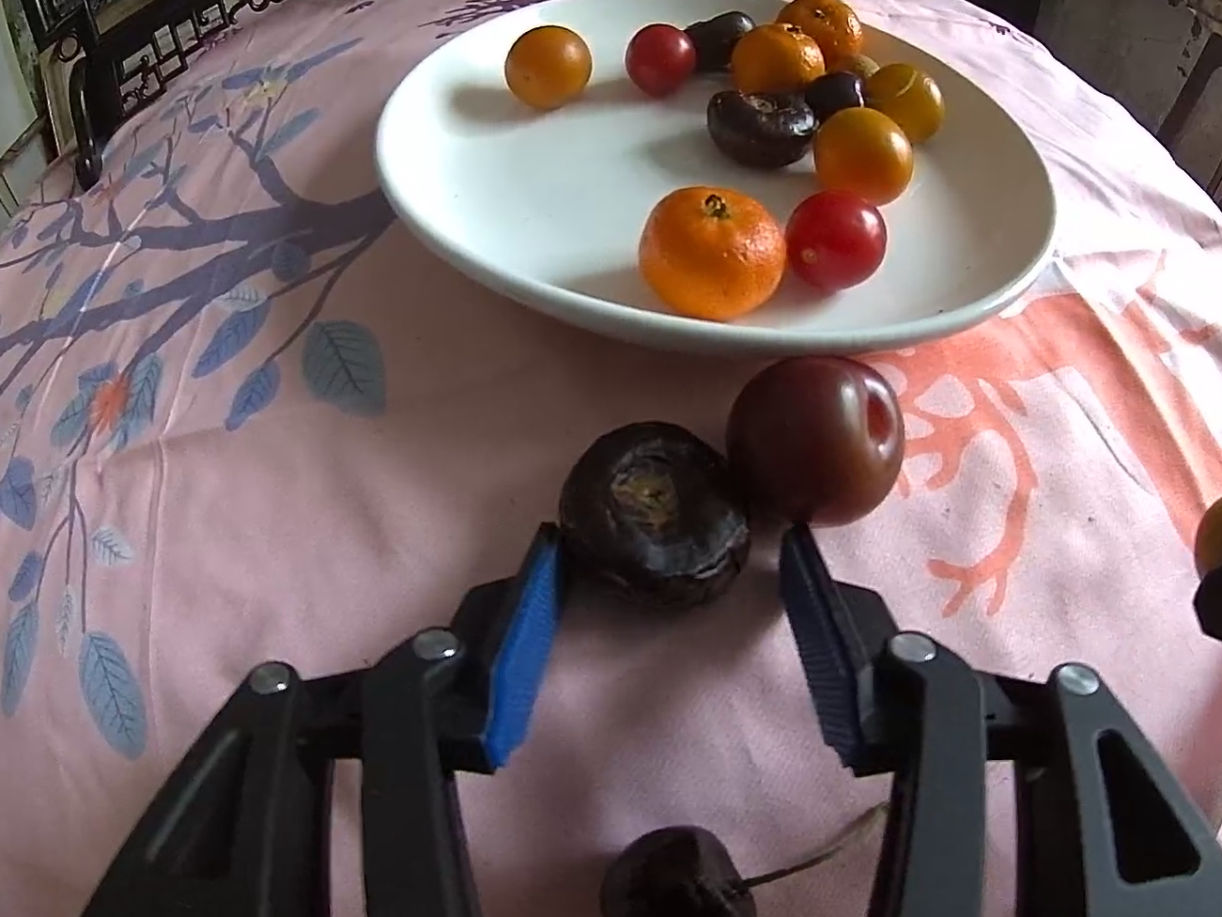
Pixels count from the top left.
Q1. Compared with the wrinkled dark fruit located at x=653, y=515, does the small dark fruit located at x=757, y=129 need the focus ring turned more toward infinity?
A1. yes

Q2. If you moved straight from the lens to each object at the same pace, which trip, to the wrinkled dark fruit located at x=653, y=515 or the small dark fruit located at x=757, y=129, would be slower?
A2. the small dark fruit

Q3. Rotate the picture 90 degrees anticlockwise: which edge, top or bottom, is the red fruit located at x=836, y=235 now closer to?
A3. top

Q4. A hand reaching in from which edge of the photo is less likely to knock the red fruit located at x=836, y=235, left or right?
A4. left

